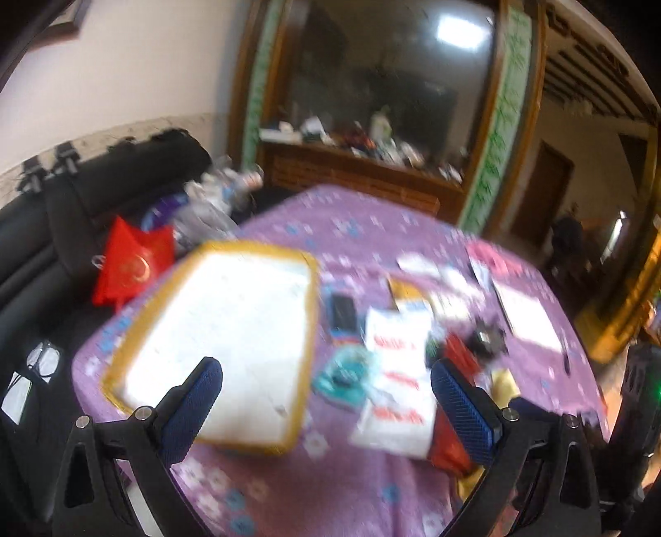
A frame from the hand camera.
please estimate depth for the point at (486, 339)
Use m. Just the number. 0.299
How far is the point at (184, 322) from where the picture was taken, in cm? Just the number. 25.6
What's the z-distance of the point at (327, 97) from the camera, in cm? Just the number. 119.8
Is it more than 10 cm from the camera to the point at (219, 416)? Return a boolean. true
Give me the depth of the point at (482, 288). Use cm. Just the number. 45.0
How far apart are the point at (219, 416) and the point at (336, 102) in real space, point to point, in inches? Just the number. 61.5
